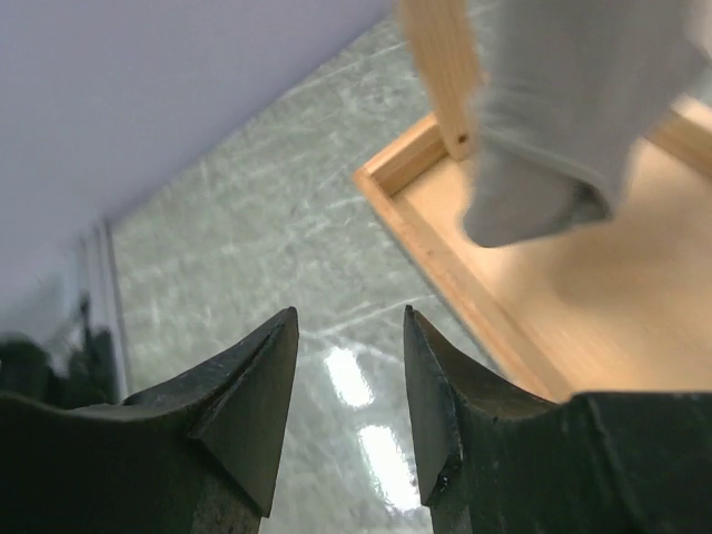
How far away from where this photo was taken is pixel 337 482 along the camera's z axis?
14.44 inches

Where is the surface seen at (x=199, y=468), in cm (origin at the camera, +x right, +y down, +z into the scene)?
(-2.5, 3.1, 6.5)

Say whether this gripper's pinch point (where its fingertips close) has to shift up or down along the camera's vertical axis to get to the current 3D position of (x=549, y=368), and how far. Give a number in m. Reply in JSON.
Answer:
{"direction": "down", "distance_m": 0.061}

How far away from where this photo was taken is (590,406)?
1.31 inches

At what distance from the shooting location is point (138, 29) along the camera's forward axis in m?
0.51

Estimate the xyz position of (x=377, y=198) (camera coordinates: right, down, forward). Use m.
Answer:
(0.012, -0.061, 0.407)

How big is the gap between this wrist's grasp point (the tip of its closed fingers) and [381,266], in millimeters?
289

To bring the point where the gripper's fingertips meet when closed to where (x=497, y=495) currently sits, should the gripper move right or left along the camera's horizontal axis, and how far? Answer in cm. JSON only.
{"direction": "right", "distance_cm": 2.2}

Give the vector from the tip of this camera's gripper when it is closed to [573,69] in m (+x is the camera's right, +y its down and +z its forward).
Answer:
(0.096, -0.104, 0.040)

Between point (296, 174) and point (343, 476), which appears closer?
point (343, 476)

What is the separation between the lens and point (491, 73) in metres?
0.20

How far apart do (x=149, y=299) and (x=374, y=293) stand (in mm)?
313

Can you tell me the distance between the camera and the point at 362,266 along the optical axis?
446mm

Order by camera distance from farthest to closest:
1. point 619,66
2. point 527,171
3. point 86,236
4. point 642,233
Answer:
point 86,236 > point 642,233 > point 527,171 > point 619,66

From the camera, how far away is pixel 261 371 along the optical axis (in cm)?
10.1

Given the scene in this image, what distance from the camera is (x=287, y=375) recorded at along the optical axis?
13.1 cm

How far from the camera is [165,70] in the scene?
552 millimetres

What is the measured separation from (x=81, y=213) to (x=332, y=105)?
0.41m

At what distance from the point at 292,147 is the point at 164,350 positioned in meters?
0.29

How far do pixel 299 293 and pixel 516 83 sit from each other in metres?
0.32

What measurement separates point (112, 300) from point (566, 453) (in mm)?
652

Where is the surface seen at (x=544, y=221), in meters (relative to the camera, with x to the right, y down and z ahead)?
(0.108, -0.026, 0.262)

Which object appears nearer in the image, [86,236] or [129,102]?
[129,102]

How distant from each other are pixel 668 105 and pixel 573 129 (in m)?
0.06

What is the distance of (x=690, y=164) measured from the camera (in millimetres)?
348

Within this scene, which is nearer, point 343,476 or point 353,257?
point 343,476

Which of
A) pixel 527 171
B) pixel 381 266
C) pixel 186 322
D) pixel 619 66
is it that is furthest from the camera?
pixel 186 322
